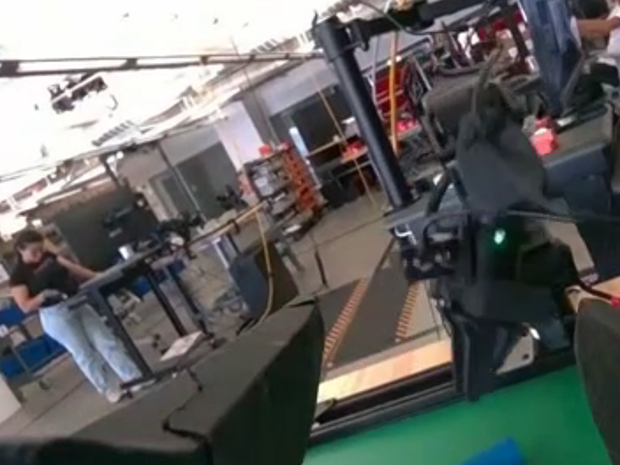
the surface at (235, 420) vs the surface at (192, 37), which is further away the surface at (192, 37)
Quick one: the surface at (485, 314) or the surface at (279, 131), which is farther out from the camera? the surface at (279, 131)
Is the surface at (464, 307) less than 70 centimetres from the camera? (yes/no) yes
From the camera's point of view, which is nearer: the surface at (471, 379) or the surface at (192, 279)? the surface at (471, 379)
